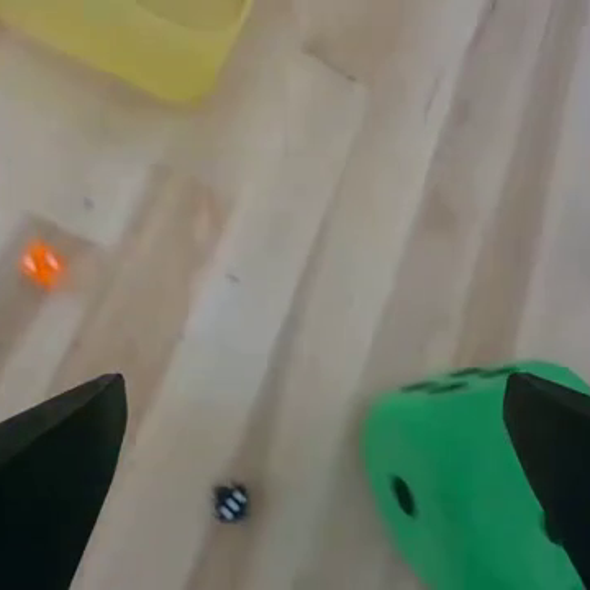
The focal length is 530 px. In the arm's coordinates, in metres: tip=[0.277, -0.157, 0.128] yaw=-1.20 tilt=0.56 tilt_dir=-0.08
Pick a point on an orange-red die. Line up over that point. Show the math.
Orange-red die: at (40, 261)
Spot straight below the gripper: (213, 386)
Gap right in the picture ≈ -0.078 m
Gap up in the picture ≈ 0.054 m
Picture right, in the arm's axes = (cos(yaw), sin(yaw)) = (cos(-1.20), sin(-1.20)) = (0.362, -0.932)
Picture up, in the arm's axes = (-sin(yaw), cos(yaw)) = (0.932, 0.362)
Move = gap right * picture right + gap up * picture up = -0.078 * (0.362, -0.932) + 0.054 * (0.932, 0.362) = (0.022, 0.092) m
Goal = tip + move = (0.277, -0.157) + (0.022, 0.092) = (0.299, -0.065) m
Distance to move = sqrt(0.022^2 + 0.092^2) = 0.095 m
Lined up before moving (within 0.02 m)? 0.095 >= 0.02, so no
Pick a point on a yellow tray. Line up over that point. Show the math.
Yellow tray: at (159, 41)
Spot straight below the gripper: (213, 386)
Gap right in the picture ≈ -0.030 m
Gap up in the picture ≈ 0.171 m
Picture right, in the arm's axes = (cos(yaw), sin(yaw)) = (cos(-1.20), sin(-1.20)) = (0.362, -0.932)
Picture up, in the arm's axes = (-sin(yaw), cos(yaw)) = (0.932, 0.362)
Move = gap right * picture right + gap up * picture up = -0.030 * (0.362, -0.932) + 0.171 * (0.932, 0.362) = (0.149, 0.090) m
Goal = tip + move = (0.277, -0.157) + (0.149, 0.090) = (0.426, -0.067) m
Distance to move = sqrt(0.149^2 + 0.090^2) = 0.174 m
Lined up before moving (within 0.02 m)? 0.174 >= 0.02, so no
